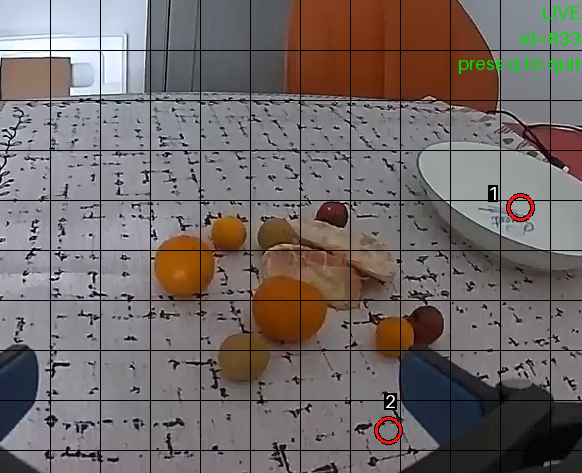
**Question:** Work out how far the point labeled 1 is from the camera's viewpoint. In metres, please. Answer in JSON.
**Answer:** {"estimate_m": 0.514}

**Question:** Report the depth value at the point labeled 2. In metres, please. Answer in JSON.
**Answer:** {"estimate_m": 0.273}

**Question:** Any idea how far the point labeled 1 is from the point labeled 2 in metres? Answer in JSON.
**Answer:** {"estimate_m": 0.325}

